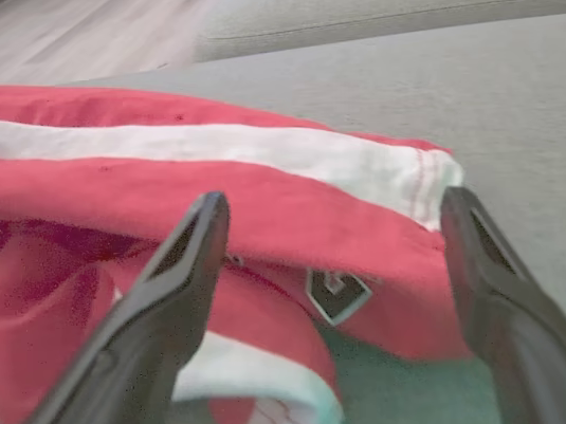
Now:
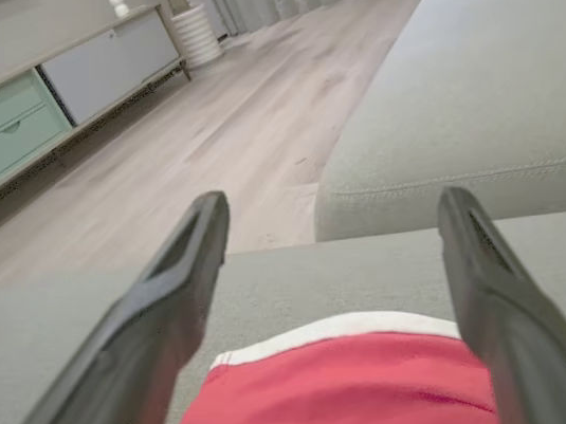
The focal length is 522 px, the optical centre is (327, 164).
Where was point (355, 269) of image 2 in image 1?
[247, 56]
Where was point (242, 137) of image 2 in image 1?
[95, 43]
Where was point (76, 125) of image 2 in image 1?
out of view
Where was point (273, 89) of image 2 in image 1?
out of view
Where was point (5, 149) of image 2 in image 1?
out of view
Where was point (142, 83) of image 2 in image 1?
out of view
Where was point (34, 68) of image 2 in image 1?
out of view
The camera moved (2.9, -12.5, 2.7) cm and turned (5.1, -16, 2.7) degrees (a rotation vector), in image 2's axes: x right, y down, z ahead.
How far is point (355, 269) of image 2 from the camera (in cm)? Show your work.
In image 1: (247, 56)
Lens distortion: small
With the camera's turn undone = (247, 56) rotated by (-5.1, 16, -2.7) degrees = (390, 105)
Disparity in y = 105 − 269 = -164 px
Pixels from centre = 105 − 164 = -59 px
Depth = (focal length × move down − pixels from centre × move ahead) ÷ disparity = (522 × (-12.5) − (-59) × 2.7) ÷ (-164) = (-6525 − (-159.3)) ÷ (-164) = -6365.7 ÷ (-164) = 38.8 cm
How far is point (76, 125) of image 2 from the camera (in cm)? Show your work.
In image 1: out of view, so can't triangulate
Depth by eye ≈ 241.4 cm
